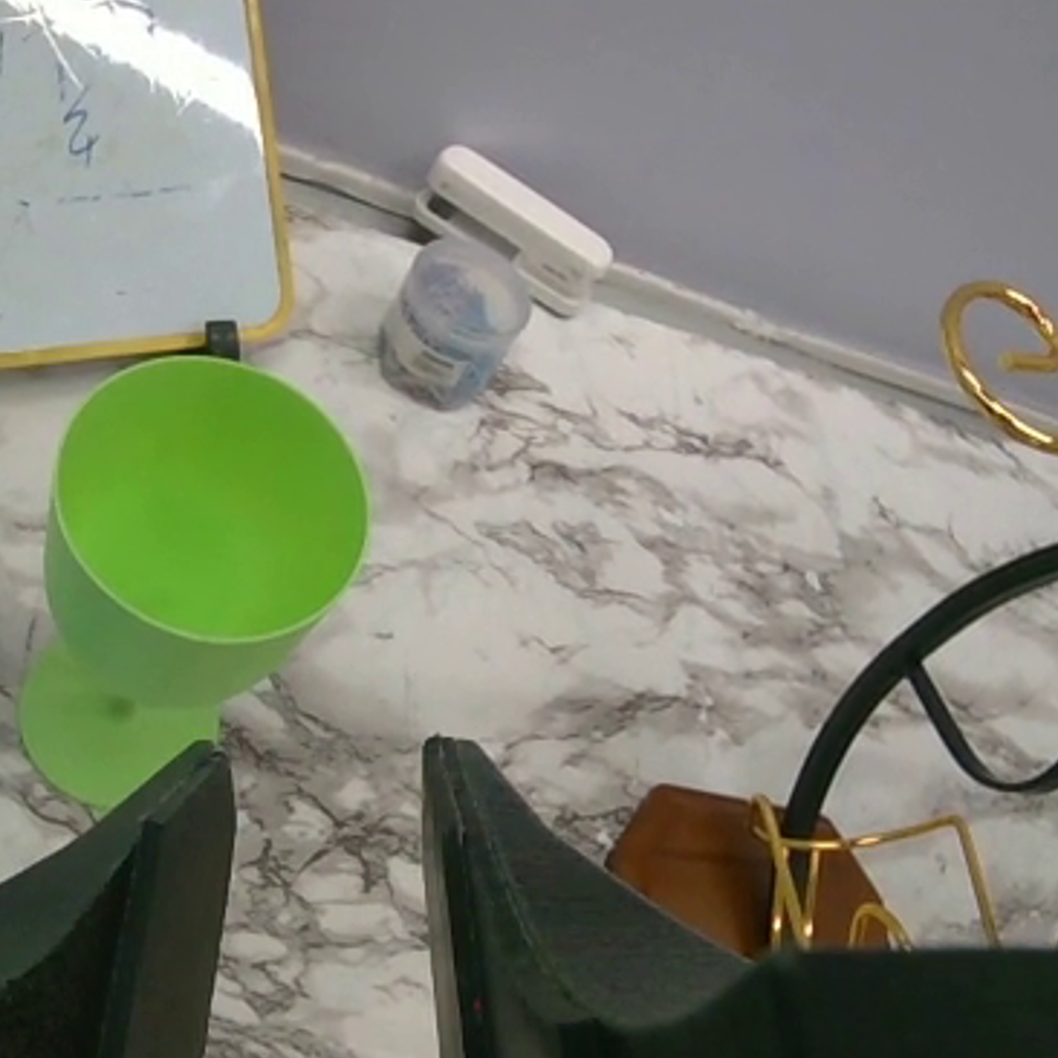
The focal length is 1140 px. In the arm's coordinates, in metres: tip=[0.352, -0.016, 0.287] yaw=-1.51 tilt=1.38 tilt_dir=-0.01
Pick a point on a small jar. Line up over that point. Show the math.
Small jar: at (458, 319)
Where the gripper would land: (67, 1046)
Gap right in the image ≈ 0.124 m
Gap up in the image ≈ 0.300 m
Image right, in the arm's axes = (cos(yaw), sin(yaw)) = (cos(-1.51), sin(-1.51)) = (0.061, -0.998)
Image up, in the arm's axes = (-sin(yaw), cos(yaw)) = (0.998, 0.061)
Move = gap right × image right + gap up × image up = 0.124 × (0.061, -0.998) + 0.300 × (0.998, 0.061) = (0.307, -0.105) m
New position = tip + move = (0.352, -0.016) + (0.307, -0.105) = (0.659, -0.121) m
Distance to move = √(0.307² + (-0.105)²) = 0.324 m
Lined up before moving (within 0.02 m)? 0.324 ≥ 0.02, so no
